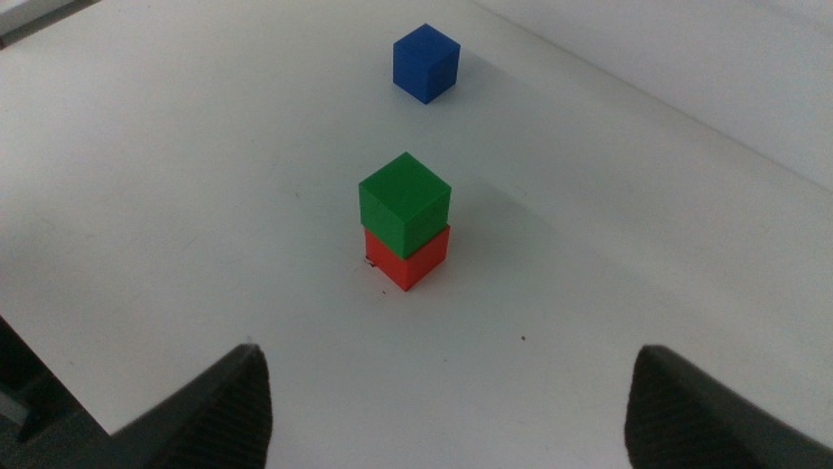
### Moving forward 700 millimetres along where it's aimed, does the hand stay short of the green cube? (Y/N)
N

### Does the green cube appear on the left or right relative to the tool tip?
left

